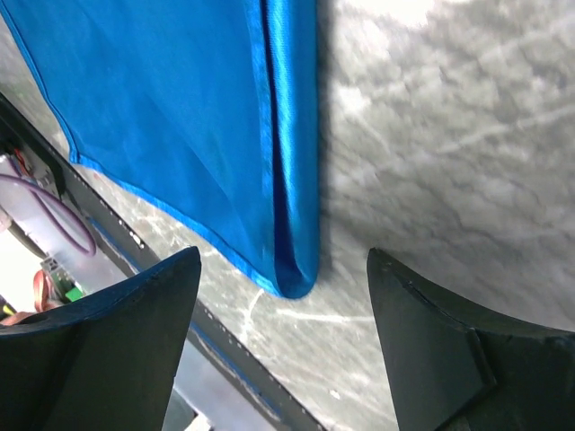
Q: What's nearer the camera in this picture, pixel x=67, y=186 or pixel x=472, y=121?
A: pixel x=472, y=121
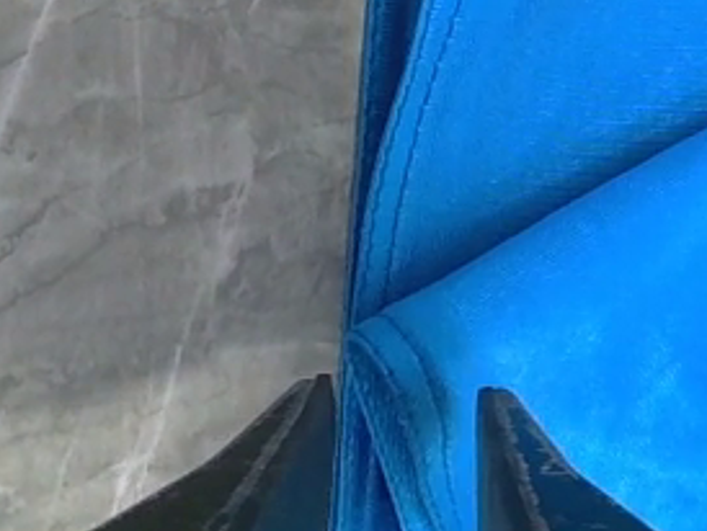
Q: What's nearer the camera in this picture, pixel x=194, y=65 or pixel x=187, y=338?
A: pixel x=194, y=65
